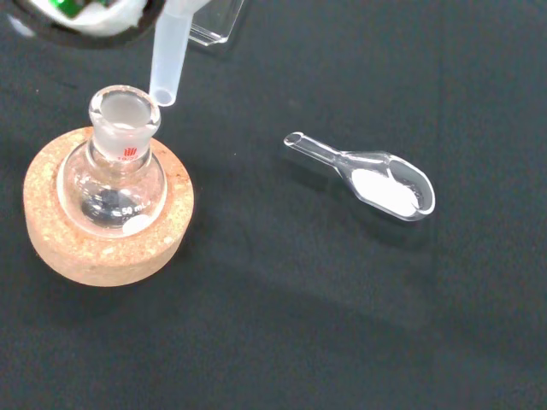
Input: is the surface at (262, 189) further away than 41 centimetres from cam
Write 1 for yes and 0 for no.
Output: 0
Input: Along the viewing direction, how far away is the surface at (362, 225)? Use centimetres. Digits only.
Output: 33.5
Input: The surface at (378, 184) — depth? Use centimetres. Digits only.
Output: 33.9
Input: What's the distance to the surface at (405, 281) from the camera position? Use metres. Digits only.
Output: 0.325
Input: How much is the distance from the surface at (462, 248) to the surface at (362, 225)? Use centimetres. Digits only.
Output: 7.4
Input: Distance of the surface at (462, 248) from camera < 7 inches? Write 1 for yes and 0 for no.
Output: 0
